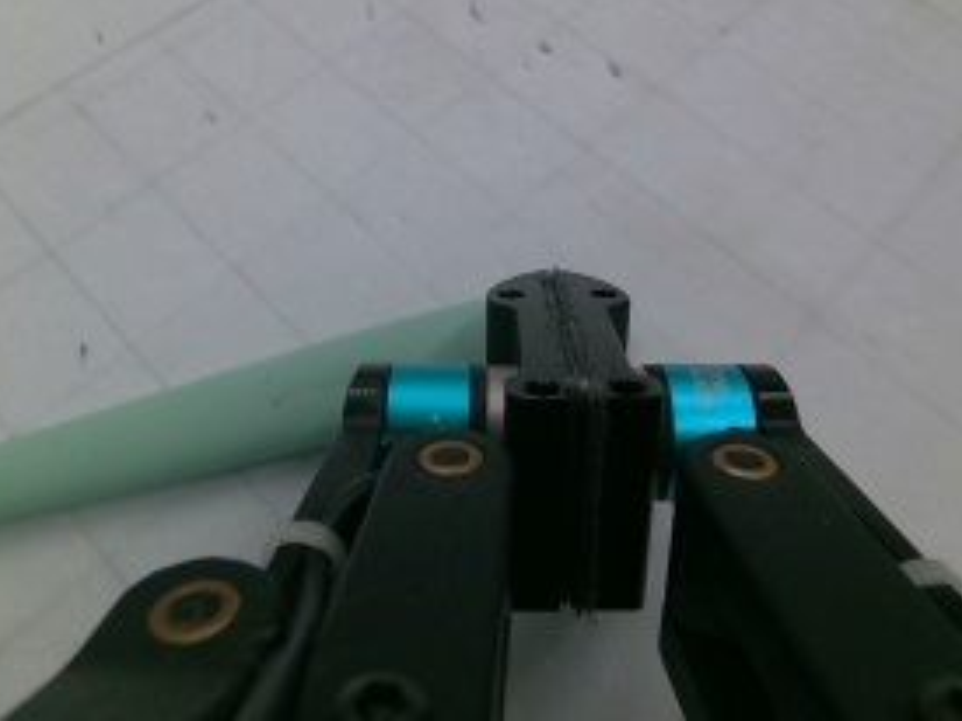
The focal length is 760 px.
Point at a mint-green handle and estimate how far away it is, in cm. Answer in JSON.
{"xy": [120, 449], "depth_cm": 10.7}
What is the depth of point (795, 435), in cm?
7.7
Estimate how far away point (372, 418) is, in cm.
8.1
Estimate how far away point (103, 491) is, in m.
0.106
